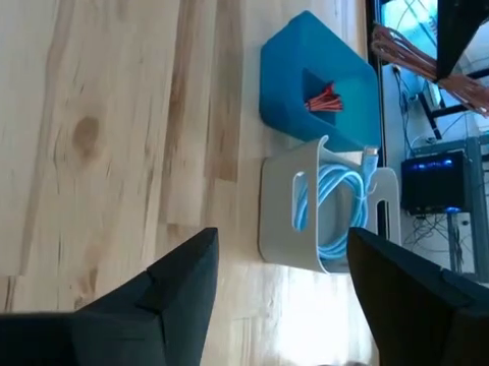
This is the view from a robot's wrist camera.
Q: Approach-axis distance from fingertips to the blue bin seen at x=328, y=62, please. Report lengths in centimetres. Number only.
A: 38.3
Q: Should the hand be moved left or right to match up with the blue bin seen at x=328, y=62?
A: right
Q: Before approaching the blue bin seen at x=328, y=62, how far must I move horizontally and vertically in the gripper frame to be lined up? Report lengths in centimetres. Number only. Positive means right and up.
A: (8.6, 5.3)
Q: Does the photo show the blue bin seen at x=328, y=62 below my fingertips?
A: no
